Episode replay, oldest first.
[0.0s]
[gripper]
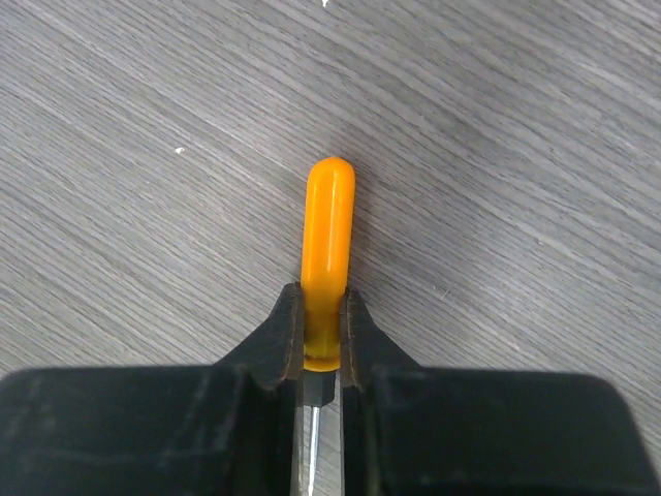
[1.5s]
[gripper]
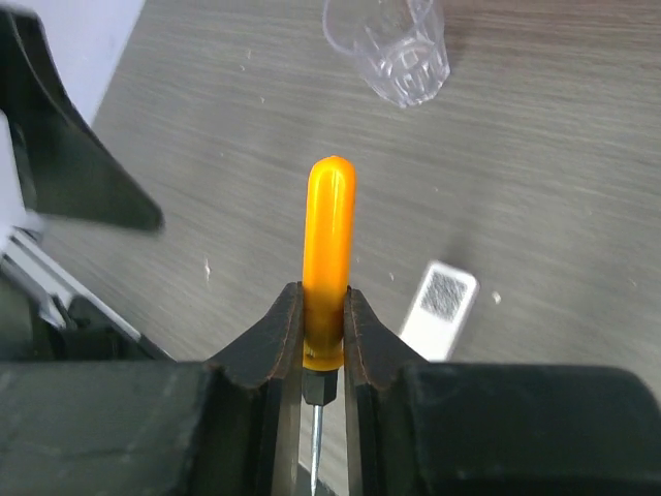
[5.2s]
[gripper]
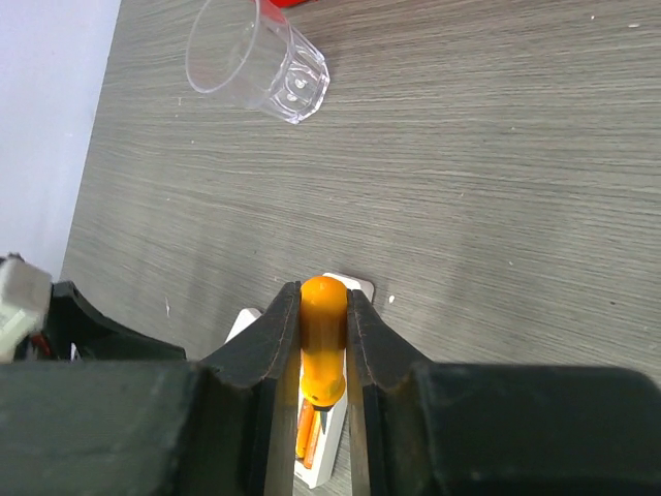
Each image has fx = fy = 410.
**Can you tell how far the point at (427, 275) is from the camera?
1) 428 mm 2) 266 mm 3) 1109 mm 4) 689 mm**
2) 266 mm

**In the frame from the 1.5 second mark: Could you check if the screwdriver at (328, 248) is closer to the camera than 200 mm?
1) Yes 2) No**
1) Yes

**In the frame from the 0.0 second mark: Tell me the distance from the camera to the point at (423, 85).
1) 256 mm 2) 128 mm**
2) 128 mm

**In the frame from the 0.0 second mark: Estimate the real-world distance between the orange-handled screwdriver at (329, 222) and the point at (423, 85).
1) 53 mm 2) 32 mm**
1) 53 mm

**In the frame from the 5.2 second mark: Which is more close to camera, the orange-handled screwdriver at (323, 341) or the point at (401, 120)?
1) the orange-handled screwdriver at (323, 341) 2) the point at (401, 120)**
1) the orange-handled screwdriver at (323, 341)

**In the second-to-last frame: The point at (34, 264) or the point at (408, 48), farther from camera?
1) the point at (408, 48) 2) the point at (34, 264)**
2) the point at (34, 264)

